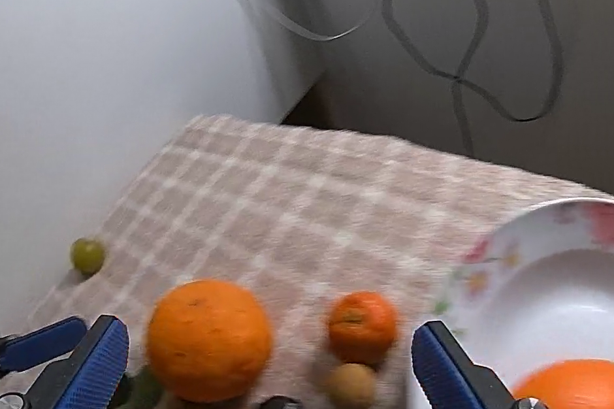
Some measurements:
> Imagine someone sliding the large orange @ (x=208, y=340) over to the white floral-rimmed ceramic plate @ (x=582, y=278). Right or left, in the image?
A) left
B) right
B) right
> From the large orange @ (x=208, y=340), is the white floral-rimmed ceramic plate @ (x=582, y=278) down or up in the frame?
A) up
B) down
A) up
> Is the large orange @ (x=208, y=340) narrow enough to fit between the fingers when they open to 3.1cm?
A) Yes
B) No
B) No
